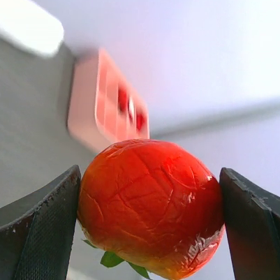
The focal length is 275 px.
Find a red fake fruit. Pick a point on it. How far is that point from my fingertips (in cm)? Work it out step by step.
Where the fingertips would meet: at (154, 176), depth ≈ 14.9 cm
Red fake fruit: at (152, 207), depth ≈ 11.6 cm
Forward = object depth - fingertip depth = 11.6 - 14.9 = -3.3 cm
Right of the fingertips ≈ 0.0 cm
Down from the fingertips ≈ 0.9 cm
Total distance = √(forward² + right² + down²) = √((-3.3)² + 0.0² + 0.9²) = 3.4 cm
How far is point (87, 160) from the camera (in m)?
0.669
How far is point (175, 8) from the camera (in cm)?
61.6
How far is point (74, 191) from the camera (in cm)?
14.2
